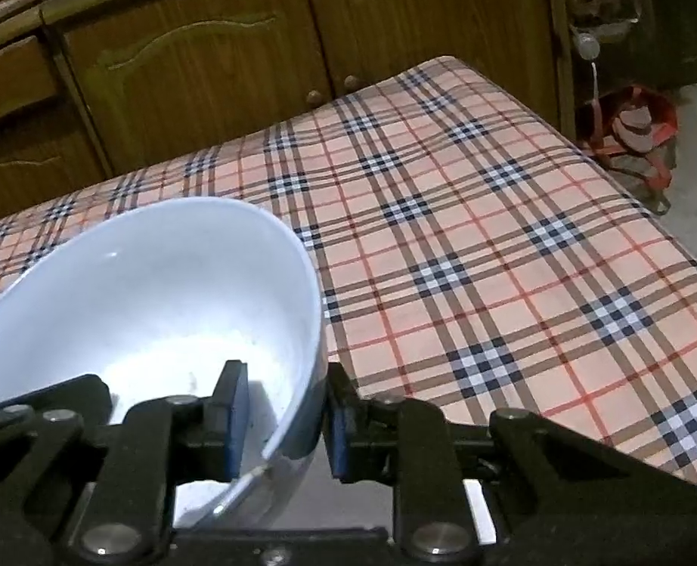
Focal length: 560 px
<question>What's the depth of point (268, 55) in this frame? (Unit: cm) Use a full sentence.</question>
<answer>The range from the camera to point (268, 55) is 77.4 cm.</answer>
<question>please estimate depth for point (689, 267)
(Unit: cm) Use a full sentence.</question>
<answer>In camera coordinates, point (689, 267) has a depth of 36.6 cm.</answer>
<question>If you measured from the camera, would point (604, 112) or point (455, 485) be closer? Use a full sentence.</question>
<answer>Of point (455, 485) and point (604, 112), the one nearer the lens is point (455, 485).</answer>
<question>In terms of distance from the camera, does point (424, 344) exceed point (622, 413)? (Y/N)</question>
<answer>Y</answer>
